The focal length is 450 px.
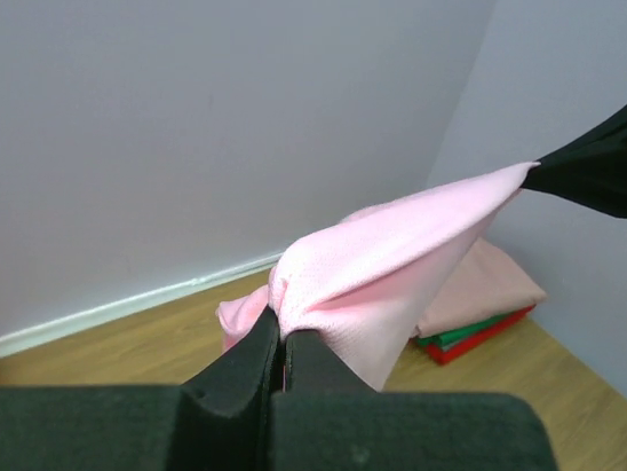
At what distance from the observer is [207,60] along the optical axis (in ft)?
1.895

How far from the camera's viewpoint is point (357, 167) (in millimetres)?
873

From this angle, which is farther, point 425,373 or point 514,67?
point 514,67

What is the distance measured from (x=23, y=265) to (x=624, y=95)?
908 millimetres

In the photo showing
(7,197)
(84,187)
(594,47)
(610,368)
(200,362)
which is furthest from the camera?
(610,368)

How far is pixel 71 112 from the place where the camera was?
1.709ft

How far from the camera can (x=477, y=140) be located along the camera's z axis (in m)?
0.915

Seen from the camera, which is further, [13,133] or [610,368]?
[610,368]

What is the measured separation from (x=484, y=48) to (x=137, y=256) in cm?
72.6

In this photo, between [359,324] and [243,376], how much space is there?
2.37 inches

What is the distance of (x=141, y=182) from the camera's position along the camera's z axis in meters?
0.627

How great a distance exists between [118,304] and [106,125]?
0.306 m

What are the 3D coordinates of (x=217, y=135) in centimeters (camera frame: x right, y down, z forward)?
(-13.9, -14.4, 65.2)

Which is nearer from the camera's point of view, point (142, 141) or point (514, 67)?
point (142, 141)

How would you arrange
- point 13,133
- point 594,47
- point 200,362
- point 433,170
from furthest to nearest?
1. point 433,170
2. point 594,47
3. point 200,362
4. point 13,133

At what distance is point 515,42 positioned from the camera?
2.639 feet

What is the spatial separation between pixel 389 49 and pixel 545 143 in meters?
0.328

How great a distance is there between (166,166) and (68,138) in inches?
5.26

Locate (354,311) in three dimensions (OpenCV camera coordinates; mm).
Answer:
(12, 23, 137)

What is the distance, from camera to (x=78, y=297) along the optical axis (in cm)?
67.9

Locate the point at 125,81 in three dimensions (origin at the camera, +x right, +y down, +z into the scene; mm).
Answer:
(-225, -183, 535)

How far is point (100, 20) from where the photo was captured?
1.584 feet

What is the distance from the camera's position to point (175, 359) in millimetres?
661
